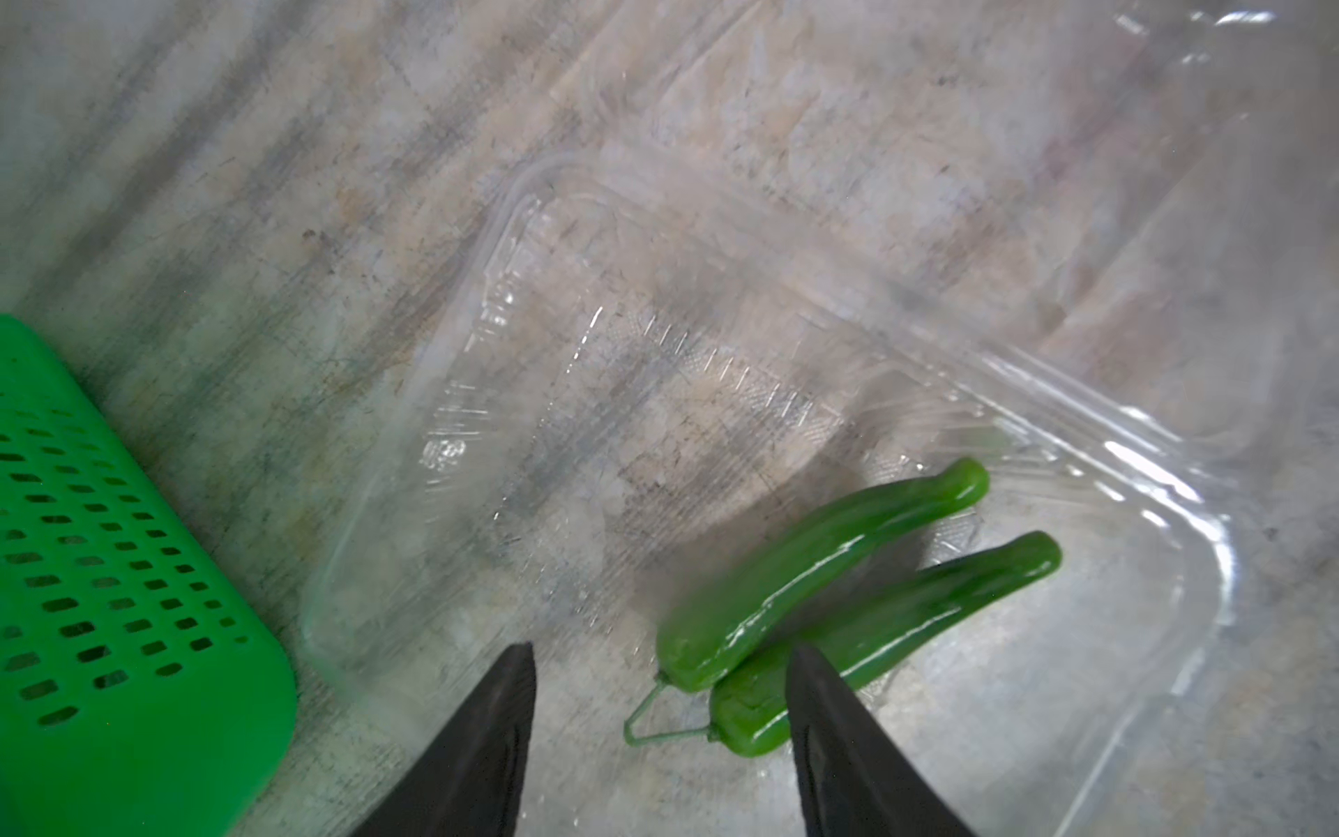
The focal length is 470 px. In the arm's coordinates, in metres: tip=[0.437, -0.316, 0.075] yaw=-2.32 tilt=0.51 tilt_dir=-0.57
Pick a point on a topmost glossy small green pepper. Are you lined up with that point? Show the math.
Topmost glossy small green pepper: at (713, 632)
Where the gripper would land: (682, 576)
Error right in the picture ≈ 0.011 m
Error up in the picture ≈ -0.007 m
Picture right, in the arm's axes = (cos(yaw), sin(yaw)) = (cos(-2.32), sin(-2.32)) = (-0.681, -0.732)
Picture up, in the arm's axes = (-sin(yaw), cos(yaw)) = (0.732, -0.681)
Move = error right × picture right + error up × picture up = 0.011 × (-0.681, -0.732) + (-0.007) × (0.732, -0.681) = (-0.013, -0.003) m
New position = tip + move = (0.437, -0.316) + (-0.013, -0.003) = (0.424, -0.319) m
Distance to move = √((-0.013)² + (-0.003)²) = 0.013 m
Lined up (within 0.02 m)? 0.013 < 0.02, so yes
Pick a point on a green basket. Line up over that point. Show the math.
Green basket: at (146, 675)
Where the gripper would land: (682, 576)
Error right in the picture ≈ -0.139 m
Error up in the picture ≈ -0.015 m
Picture right, in the arm's axes = (cos(yaw), sin(yaw)) = (cos(-2.32), sin(-2.32)) = (-0.681, -0.732)
Picture up, in the arm's axes = (-sin(yaw), cos(yaw)) = (0.732, -0.681)
Move = error right × picture right + error up × picture up = -0.139 × (-0.681, -0.732) + (-0.015) × (0.732, -0.681) = (0.084, 0.112) m
New position = tip + move = (0.437, -0.316) + (0.084, 0.112) = (0.521, -0.204) m
Distance to move = √(0.084² + 0.112²) = 0.140 m
Lined up before the move (within 0.02 m)? 0.140 ≥ 0.02, so no
